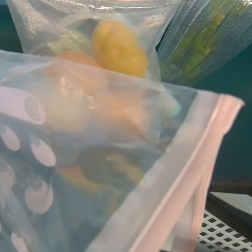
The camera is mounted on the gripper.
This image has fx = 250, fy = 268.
Input: What's the range from the camera to the spot at pixel (79, 39)?
A: 0.087 m
B: 0.321 m
C: 0.167 m
Output: B
Input: Say how far the spot at pixel (245, 31) is from the spot at pixel (215, 2).
A: 0.047 m
B: 0.023 m
Output: A
Input: If I'm looking through this camera, how far away is the spot at pixel (97, 26)?
A: 0.323 m
B: 0.586 m
Output: A
